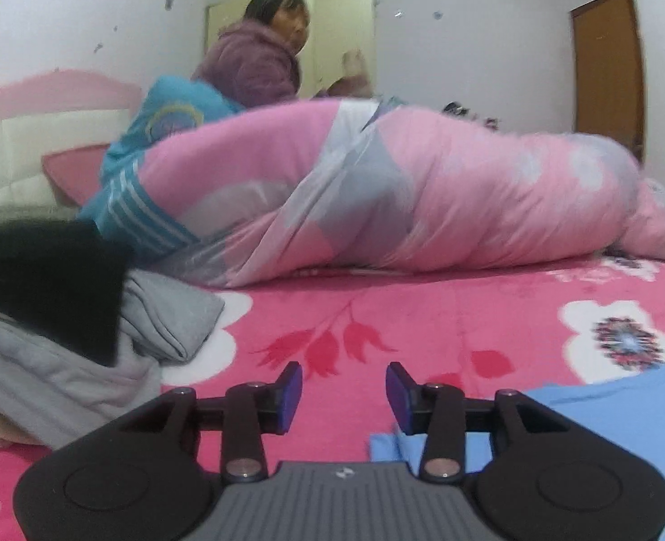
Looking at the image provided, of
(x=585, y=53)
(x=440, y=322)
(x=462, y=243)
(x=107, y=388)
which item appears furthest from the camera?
(x=585, y=53)

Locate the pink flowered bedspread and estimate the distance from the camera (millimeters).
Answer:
[431,316], 397 millimeters

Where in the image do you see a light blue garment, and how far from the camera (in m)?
[611, 415], 0.209 m

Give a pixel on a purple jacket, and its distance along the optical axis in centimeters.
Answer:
(255, 64), 63.3 centimeters

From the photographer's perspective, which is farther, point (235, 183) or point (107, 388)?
point (235, 183)

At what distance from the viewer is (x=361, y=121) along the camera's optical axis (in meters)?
0.455

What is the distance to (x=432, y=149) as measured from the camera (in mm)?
450

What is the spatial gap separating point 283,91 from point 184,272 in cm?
46.1

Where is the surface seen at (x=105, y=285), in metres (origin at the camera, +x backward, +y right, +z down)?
(-0.274, -0.222, 0.011)

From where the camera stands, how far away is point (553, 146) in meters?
0.534

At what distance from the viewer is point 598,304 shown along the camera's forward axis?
399mm

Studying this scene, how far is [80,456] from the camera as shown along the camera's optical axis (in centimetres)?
4.9

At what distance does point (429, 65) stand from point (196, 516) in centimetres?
260.1

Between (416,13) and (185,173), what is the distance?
7.957 feet

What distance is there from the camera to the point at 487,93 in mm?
2053

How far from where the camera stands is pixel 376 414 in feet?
0.850

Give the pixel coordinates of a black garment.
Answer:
(48, 280)

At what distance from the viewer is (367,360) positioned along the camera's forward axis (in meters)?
0.328

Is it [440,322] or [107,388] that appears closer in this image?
[107,388]

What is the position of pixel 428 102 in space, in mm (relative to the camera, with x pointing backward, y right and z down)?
(-2127, 673, -1212)

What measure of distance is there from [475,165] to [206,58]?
653 mm
